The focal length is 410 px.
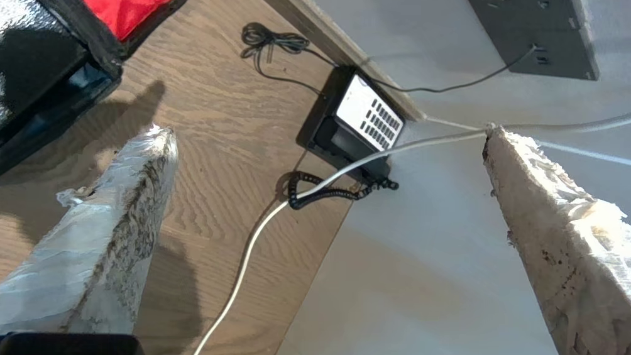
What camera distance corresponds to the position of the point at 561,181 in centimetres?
9.7

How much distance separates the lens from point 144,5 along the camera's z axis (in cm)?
41.2

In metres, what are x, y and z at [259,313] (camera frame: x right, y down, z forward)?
(-0.112, 0.270, 0.797)

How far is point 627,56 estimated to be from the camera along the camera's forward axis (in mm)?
378

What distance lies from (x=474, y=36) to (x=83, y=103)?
0.418 meters

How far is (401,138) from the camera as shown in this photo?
2.805 ft

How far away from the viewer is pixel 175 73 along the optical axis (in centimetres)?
56.8

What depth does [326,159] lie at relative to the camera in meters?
0.779

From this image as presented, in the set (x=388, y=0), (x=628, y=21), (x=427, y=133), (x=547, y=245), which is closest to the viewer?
(x=547, y=245)

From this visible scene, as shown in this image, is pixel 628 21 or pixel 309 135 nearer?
pixel 628 21

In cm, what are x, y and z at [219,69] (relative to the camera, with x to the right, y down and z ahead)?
(-15.0, -16.6, 60.8)

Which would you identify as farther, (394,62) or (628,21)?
(394,62)

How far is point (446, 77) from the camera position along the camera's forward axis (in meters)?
0.608

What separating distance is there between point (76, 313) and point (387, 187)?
78.9cm

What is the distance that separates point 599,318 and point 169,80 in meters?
0.579

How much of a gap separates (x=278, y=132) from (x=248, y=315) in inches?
14.13

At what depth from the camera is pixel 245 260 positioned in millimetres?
731

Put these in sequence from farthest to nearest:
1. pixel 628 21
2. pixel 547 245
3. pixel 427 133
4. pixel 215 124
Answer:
1. pixel 427 133
2. pixel 215 124
3. pixel 628 21
4. pixel 547 245

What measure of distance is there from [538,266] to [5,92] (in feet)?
1.298

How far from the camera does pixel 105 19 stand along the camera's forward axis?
0.371 metres

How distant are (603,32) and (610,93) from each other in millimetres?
115

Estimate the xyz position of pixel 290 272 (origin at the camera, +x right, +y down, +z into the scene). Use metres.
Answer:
(-0.052, 0.192, 0.816)

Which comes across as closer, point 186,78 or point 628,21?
point 628,21
